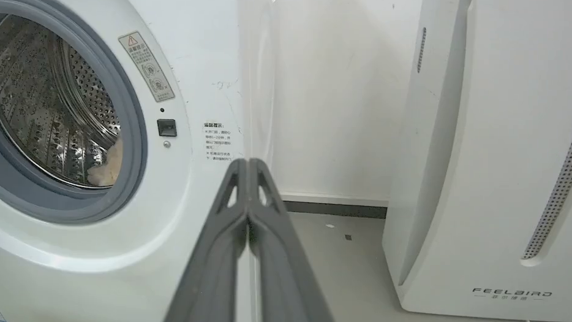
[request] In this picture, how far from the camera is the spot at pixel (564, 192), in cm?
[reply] ~52.9 cm.
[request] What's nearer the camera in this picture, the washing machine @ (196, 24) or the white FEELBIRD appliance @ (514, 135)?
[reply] The washing machine.
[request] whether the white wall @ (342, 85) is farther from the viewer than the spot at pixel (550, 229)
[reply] Yes.
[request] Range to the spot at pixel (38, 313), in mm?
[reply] ~520 mm.
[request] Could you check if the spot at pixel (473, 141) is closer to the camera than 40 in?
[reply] Yes.
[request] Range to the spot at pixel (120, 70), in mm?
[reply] ~326 mm.
